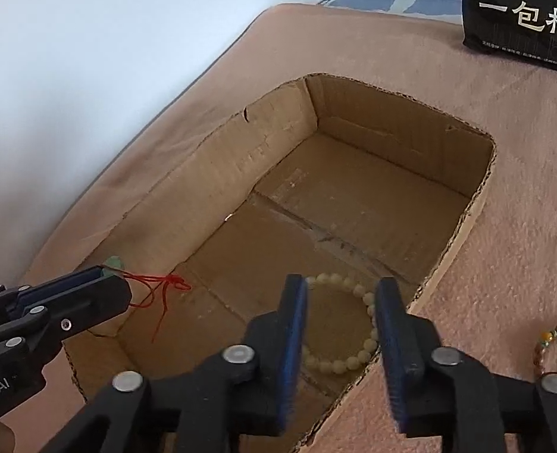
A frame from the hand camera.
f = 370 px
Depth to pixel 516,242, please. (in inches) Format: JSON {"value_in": 8.0}
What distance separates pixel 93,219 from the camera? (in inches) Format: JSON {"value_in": 13.4}
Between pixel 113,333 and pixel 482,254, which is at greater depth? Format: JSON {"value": "pixel 113,333"}
